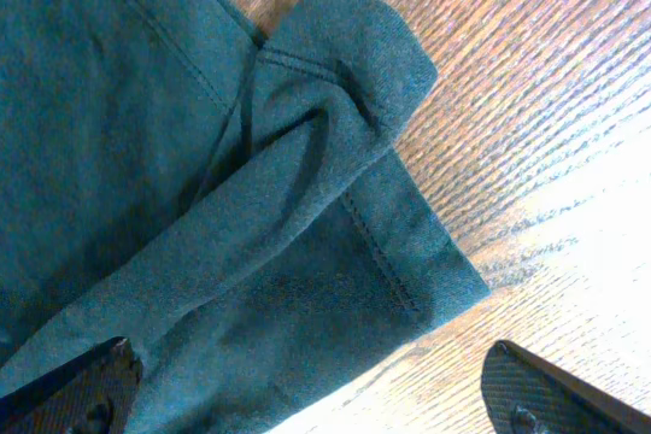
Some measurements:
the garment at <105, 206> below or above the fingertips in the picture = Above.
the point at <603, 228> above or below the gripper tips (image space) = Above.
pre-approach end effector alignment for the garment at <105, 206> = Left: 9 centimetres, up: 1 centimetre.
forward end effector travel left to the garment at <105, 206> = 8 centimetres.
